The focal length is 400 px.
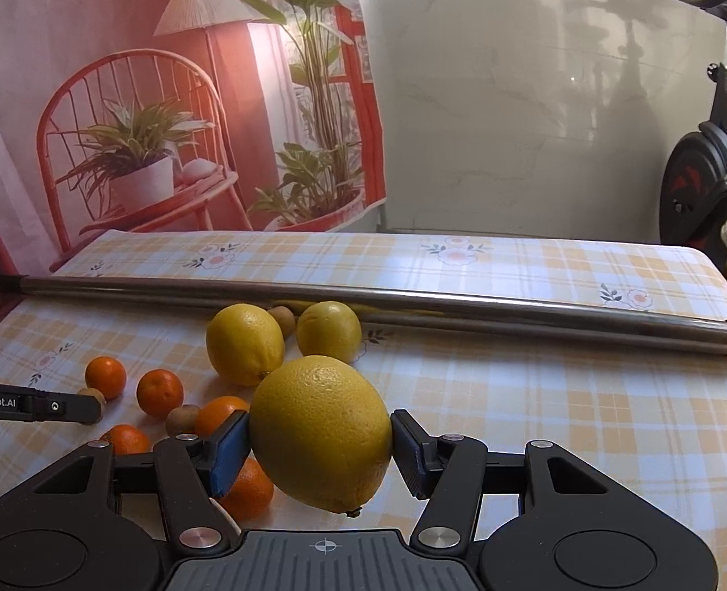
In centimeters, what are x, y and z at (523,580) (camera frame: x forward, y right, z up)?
(4.3, 2.4, -3.9)

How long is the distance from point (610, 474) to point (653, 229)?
1.399 meters

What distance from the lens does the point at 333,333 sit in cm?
26.8

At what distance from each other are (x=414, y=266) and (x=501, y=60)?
103.8cm

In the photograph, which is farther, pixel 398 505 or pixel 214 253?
pixel 214 253

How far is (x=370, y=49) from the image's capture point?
104.2 centimetres

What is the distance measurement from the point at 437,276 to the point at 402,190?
1044 mm

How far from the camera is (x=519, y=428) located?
0.228 meters

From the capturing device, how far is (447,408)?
249 mm

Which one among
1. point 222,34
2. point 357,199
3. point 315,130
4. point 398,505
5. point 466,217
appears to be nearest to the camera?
point 398,505

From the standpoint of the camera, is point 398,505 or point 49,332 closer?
point 398,505

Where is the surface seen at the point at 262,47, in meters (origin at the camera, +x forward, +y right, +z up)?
(0.786, -0.214, 0.574)

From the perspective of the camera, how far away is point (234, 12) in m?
0.700

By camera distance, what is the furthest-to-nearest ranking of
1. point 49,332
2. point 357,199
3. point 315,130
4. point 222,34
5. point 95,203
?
point 357,199 > point 315,130 > point 222,34 > point 95,203 > point 49,332

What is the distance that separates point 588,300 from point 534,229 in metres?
1.133

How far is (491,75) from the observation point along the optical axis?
108.9 centimetres

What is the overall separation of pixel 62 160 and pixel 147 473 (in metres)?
0.761

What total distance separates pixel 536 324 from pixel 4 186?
81.9 cm

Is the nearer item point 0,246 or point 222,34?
point 0,246

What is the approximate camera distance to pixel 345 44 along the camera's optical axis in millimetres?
948

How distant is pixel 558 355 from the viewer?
271 millimetres

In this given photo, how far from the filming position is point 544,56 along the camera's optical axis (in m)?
1.009

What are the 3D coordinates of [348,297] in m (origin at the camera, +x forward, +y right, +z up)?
(0.315, -0.011, -0.001)
